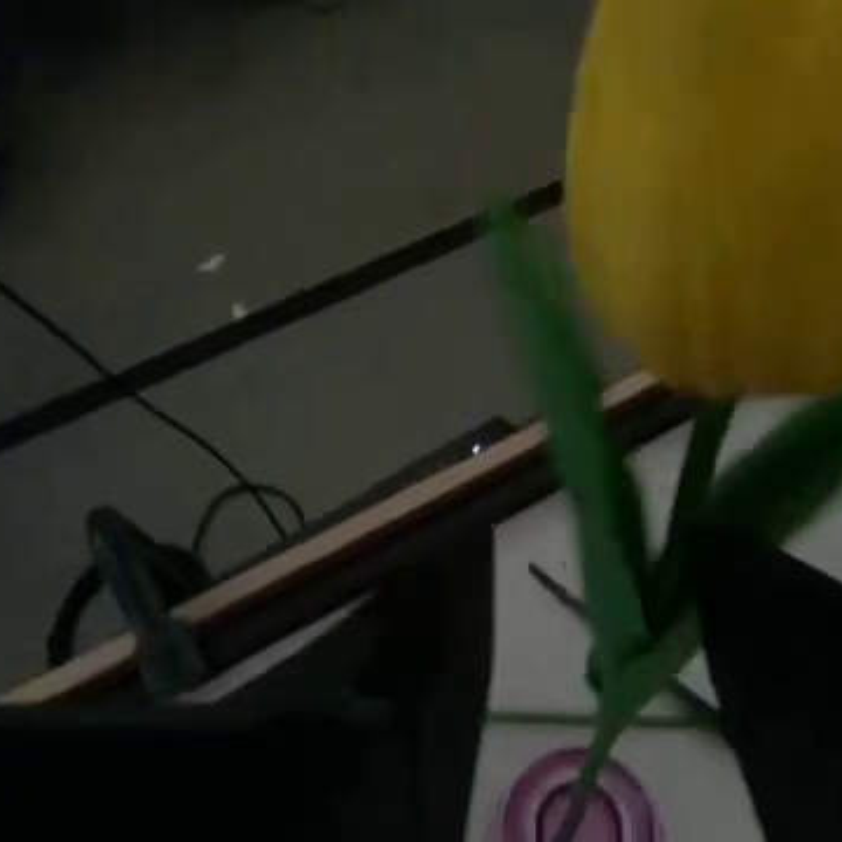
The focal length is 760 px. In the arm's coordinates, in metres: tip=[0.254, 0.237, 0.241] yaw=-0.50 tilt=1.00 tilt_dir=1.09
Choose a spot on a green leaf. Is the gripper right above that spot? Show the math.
Green leaf: pixel (780, 482)
Where the gripper would land: (603, 560)
Error right in the picture ≈ 0.027 m
Error up in the picture ≈ 0.011 m
Picture right, in the arm's axes = (cos(yaw), sin(yaw)) = (cos(-0.50), sin(-0.50)) = (0.878, -0.479)
Picture up, in the arm's axes = (-sin(yaw), cos(yaw)) = (0.479, 0.878)
Move = error right · picture right + error up · picture up = 0.027 · (0.878, -0.479) + 0.011 · (0.479, 0.878) = (0.029, -0.003) m
Target = tip + move = (0.254, 0.237) + (0.029, -0.003) = (0.283, 0.234) m
Distance to move = √(0.029² + (-0.003)²) = 0.029 m
Lined up (within 0.02 m)? 0.029 ≥ 0.02, so no
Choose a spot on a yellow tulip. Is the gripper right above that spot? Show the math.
Yellow tulip: pixel (758, 183)
Where the gripper would land: (603, 560)
Error right in the picture ≈ 0.014 m
Error up in the picture ≈ 0.014 m
Picture right, in the arm's axes = (cos(yaw), sin(yaw)) = (cos(-0.50), sin(-0.50)) = (0.878, -0.479)
Picture up, in the arm's axes = (-sin(yaw), cos(yaw)) = (0.479, 0.878)
Move = error right · picture right + error up · picture up = 0.014 · (0.878, -0.479) + 0.014 · (0.479, 0.878) = (0.019, 0.006) m
Target = tip + move = (0.254, 0.237) + (0.019, 0.006) = (0.273, 0.243) m
Distance to move = √(0.019² + 0.006²) = 0.01992 m
Lined up (within 0.02 m)? 0.01992 < 0.02, so yes
